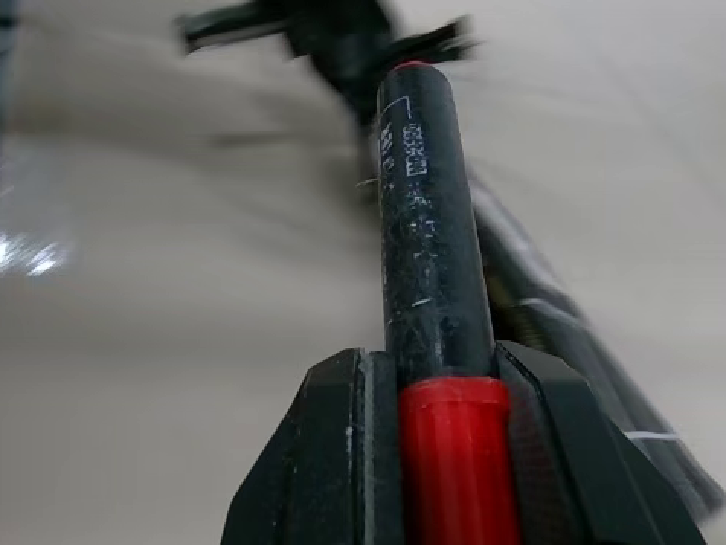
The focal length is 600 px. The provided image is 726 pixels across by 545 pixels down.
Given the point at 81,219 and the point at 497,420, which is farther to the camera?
the point at 81,219

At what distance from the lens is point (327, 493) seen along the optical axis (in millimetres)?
61

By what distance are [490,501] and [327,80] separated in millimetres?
225

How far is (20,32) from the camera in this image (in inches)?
12.99

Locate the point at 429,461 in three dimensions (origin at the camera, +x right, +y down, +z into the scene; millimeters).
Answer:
(8, 23, 74)

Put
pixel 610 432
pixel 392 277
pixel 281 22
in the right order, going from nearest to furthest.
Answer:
pixel 610 432, pixel 392 277, pixel 281 22

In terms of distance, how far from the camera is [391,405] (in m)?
0.075

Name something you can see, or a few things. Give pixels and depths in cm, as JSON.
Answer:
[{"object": "black-and-red slim marker", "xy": [433, 396], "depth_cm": 8.0}]

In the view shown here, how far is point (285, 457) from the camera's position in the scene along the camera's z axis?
69mm

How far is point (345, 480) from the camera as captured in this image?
62mm

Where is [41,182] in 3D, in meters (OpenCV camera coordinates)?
(-0.139, -0.039, 0.265)

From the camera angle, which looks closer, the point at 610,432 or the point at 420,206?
the point at 610,432

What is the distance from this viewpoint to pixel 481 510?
0.227ft

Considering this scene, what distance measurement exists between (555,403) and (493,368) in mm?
17

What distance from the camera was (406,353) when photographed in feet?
0.296

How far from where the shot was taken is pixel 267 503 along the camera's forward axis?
6.3 cm

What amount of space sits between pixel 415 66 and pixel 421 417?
9.1cm

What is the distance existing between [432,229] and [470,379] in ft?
0.106
